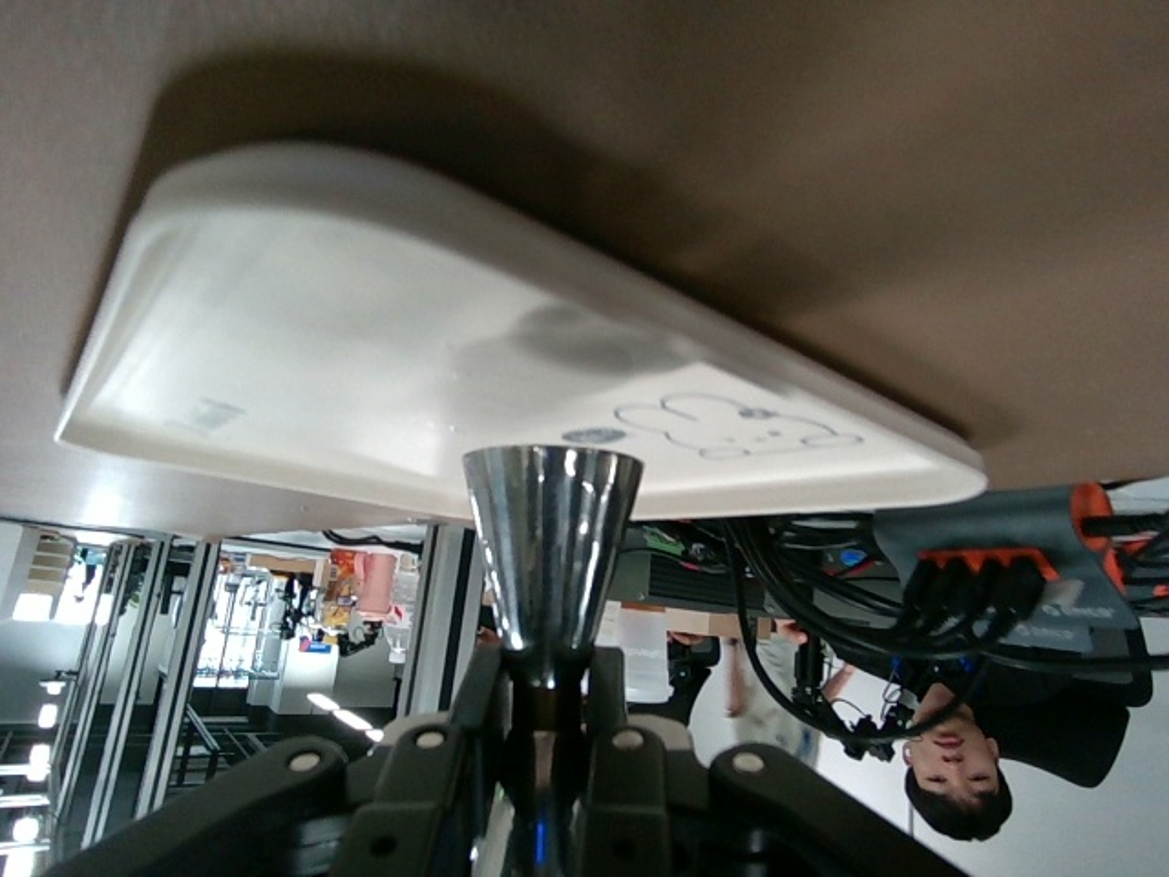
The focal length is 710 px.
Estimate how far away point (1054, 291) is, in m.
0.118
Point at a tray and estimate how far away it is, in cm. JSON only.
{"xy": [364, 313], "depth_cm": 14.8}
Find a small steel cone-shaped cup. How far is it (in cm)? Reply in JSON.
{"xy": [548, 528], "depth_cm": 13.7}
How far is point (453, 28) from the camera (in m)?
0.076
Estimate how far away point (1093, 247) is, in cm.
10.4
